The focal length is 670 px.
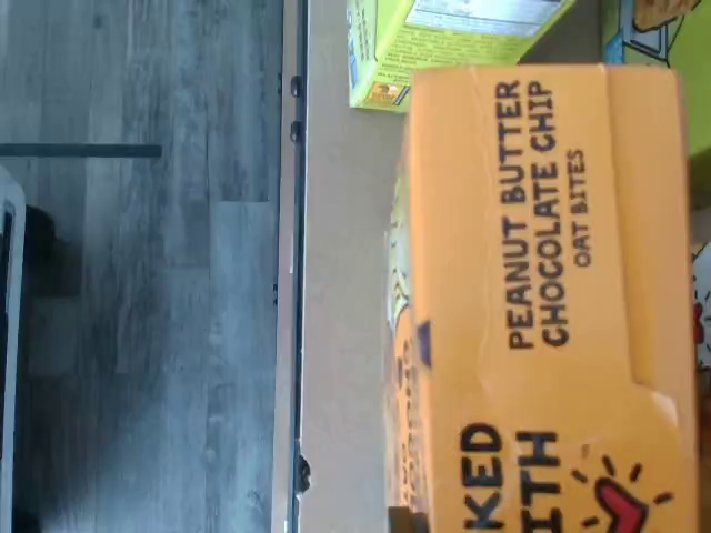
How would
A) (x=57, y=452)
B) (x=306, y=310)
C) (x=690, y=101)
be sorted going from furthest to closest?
(x=57, y=452) → (x=306, y=310) → (x=690, y=101)

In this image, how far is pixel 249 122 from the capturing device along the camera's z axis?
1003 mm

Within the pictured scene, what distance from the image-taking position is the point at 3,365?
0.653m

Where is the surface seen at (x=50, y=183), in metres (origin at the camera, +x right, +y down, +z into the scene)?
(-0.445, -0.134, 0.954)

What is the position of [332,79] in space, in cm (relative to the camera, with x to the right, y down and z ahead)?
(-1.3, -8.1, 27.2)

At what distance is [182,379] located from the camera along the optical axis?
93.9cm

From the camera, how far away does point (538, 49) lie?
29.0 centimetres

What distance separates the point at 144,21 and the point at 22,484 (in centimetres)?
67.7

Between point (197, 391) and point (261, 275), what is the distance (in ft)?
0.609

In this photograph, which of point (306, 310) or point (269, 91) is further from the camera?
point (269, 91)

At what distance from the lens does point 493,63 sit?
232 mm

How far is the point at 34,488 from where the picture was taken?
89.7 centimetres

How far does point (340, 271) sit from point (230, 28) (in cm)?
86.7

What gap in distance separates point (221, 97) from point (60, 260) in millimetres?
329

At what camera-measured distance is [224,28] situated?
1.018 meters

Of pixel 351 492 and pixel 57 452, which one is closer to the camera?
pixel 351 492

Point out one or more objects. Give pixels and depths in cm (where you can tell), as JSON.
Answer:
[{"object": "orange box", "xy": [543, 311]}, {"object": "lime-green box", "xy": [444, 43], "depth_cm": 21.5}]

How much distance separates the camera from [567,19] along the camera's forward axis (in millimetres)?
291
